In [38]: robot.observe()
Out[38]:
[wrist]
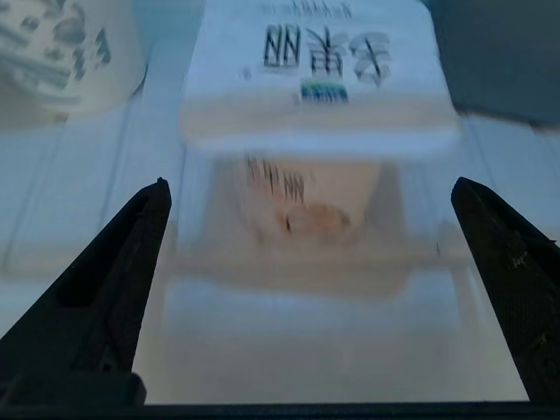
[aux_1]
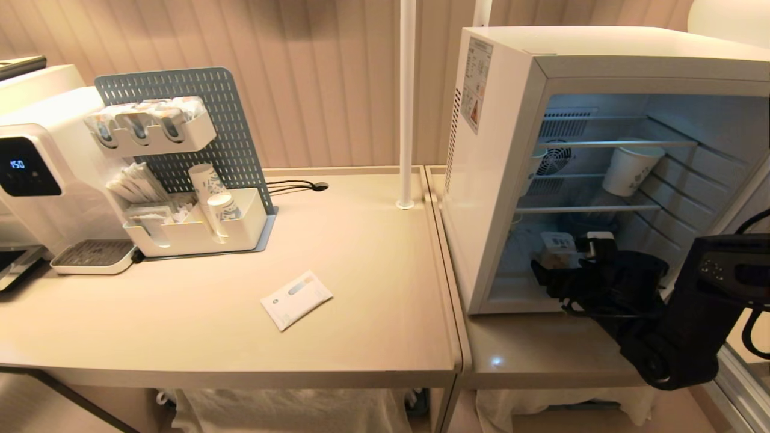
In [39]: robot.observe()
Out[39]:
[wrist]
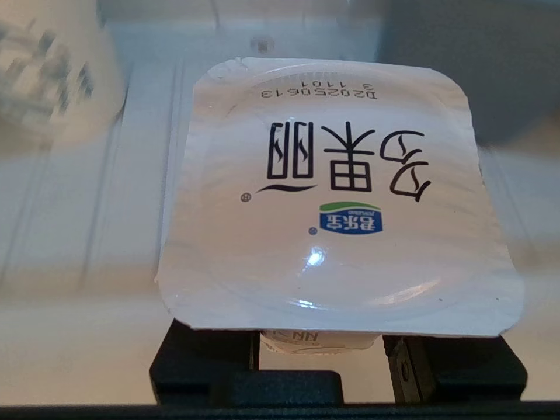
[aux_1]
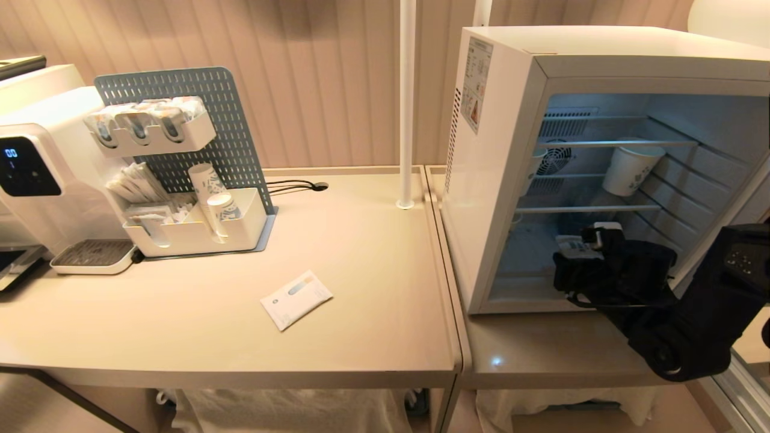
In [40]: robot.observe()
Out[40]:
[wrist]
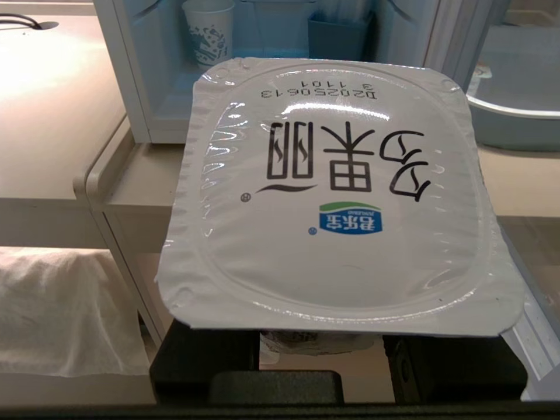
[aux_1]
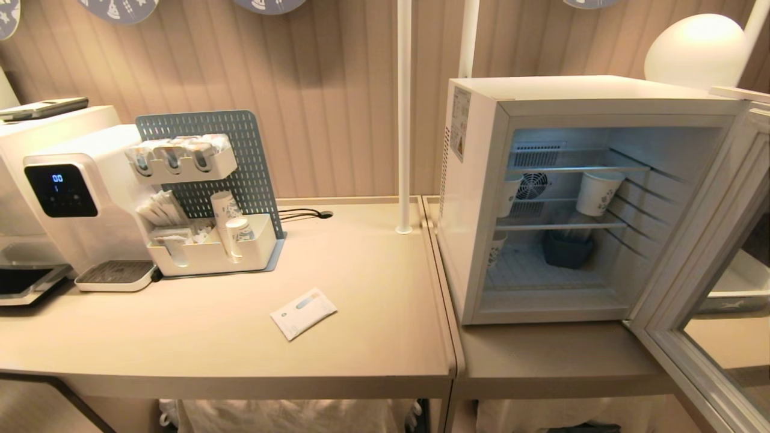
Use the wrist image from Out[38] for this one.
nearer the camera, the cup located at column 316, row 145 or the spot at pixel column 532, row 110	The cup located at column 316, row 145.
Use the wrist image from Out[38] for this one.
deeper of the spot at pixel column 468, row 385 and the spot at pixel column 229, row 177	The spot at pixel column 229, row 177.
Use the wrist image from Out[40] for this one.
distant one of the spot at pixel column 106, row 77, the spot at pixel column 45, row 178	The spot at pixel column 106, row 77.
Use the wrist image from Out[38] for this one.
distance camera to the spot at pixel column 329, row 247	0.14 m.
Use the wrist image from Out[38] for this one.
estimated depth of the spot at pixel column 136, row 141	0.16 m.
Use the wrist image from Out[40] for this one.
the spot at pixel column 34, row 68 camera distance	0.72 m.
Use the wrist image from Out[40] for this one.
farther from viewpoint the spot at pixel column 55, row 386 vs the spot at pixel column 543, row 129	The spot at pixel column 55, row 386.
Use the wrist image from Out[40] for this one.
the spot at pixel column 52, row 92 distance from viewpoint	0.64 m.
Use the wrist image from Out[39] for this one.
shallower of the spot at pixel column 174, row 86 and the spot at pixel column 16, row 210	The spot at pixel column 16, row 210.
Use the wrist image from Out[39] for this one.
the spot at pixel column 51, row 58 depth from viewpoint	0.14 m.
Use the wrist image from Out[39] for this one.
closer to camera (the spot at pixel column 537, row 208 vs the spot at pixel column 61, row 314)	The spot at pixel column 61, row 314.
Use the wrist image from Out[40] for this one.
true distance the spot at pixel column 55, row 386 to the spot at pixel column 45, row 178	0.61 m.
